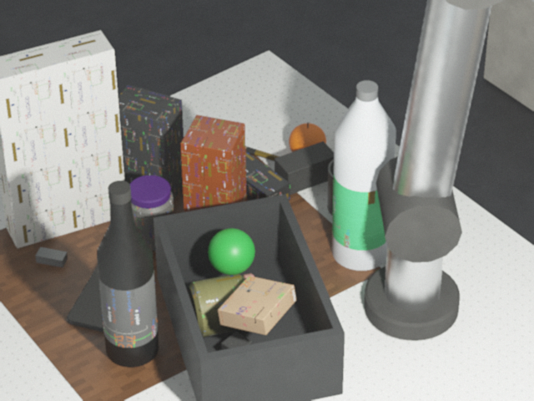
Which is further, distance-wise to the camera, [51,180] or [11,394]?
[51,180]

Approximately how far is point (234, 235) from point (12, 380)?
0.37m

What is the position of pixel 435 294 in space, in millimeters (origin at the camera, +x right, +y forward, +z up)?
(242, 2409, -135)

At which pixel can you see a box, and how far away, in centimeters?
[151,135], 255.9 centimeters

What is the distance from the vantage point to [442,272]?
2474mm

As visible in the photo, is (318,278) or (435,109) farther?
(318,278)

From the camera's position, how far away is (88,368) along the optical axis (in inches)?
93.54

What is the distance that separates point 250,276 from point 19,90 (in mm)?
423

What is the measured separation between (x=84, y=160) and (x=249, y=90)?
17.68 inches

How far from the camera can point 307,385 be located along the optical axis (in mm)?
2305

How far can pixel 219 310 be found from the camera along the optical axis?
2312 mm

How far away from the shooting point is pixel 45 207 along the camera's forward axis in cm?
254.5

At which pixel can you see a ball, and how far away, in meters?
(231, 251), 2.377 meters

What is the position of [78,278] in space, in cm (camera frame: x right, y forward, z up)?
(-28.4, 251.8, -11.7)

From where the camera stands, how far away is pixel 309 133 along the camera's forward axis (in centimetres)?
269.6

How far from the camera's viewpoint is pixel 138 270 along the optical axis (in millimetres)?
2264

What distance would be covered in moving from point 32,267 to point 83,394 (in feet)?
0.92

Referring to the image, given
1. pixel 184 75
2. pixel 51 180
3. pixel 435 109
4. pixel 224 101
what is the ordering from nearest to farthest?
pixel 435 109 < pixel 51 180 < pixel 224 101 < pixel 184 75

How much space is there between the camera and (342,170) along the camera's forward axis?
242.2cm
